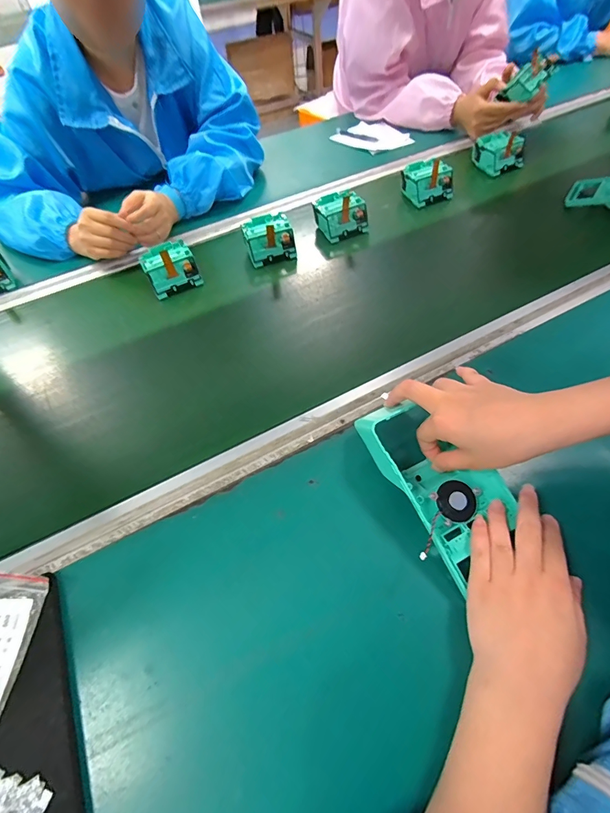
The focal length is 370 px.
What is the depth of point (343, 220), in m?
0.602
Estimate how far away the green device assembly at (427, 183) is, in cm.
66.3
